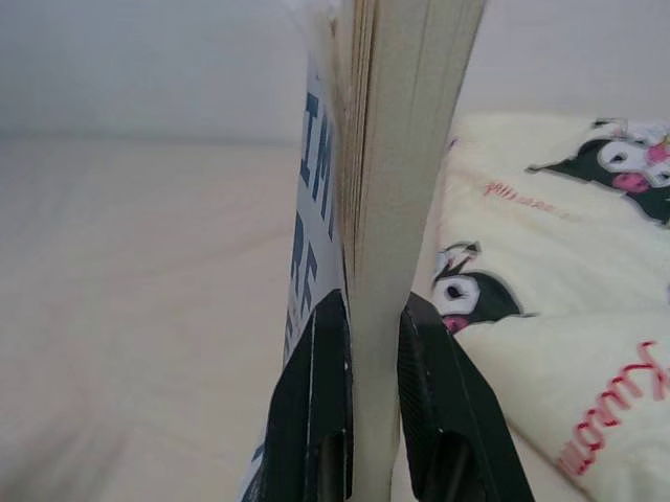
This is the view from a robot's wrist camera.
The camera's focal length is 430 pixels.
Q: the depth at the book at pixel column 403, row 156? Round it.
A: 7 cm
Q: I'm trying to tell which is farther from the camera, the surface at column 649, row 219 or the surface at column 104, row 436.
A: The surface at column 649, row 219
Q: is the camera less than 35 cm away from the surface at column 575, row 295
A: Nope
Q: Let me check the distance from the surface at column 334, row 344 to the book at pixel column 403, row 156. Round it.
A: 4 cm
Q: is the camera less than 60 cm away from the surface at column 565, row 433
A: Yep
